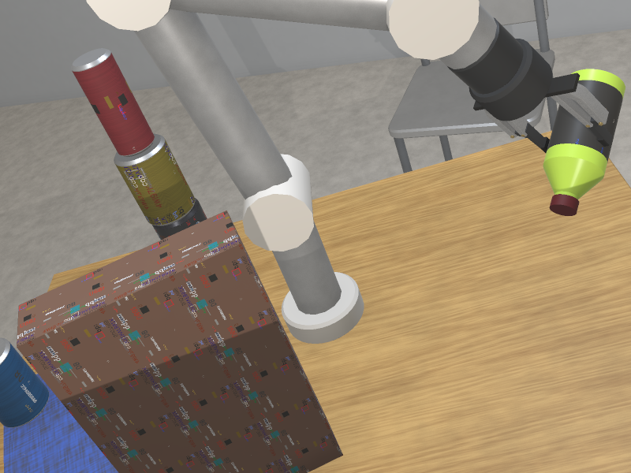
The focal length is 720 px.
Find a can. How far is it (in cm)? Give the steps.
Pixel: (157, 183)
Edge pixels: (132, 193), (179, 169)
Apparent size = sqrt((179 - 132)^2 + (193 - 169)^2) = 53 px
Actual size ≈ 7.1 cm
Distance = focal length * actual size / apparent size = 720 * 7.1 / 53 = 96.5 cm
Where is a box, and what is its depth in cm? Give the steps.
Pixel: (179, 361)
Edge pixels: (82, 427), (284, 330)
Apparent size = sqrt((284 - 82)^2 + (427 - 330)^2) = 224 px
Actual size ≈ 20.5 cm
Distance = focal length * actual size / apparent size = 720 * 20.5 / 224 = 65.9 cm
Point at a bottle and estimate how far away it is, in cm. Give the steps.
Pixel: (580, 145)
Edge pixels: (551, 135), (610, 149)
Apparent size = sqrt((610 - 551)^2 + (149 - 135)^2) = 61 px
Actual size ≈ 6.6 cm
Distance = focal length * actual size / apparent size = 720 * 6.6 / 61 = 77.9 cm
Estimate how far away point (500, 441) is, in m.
0.753
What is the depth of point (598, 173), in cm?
80.8
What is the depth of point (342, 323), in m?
0.927
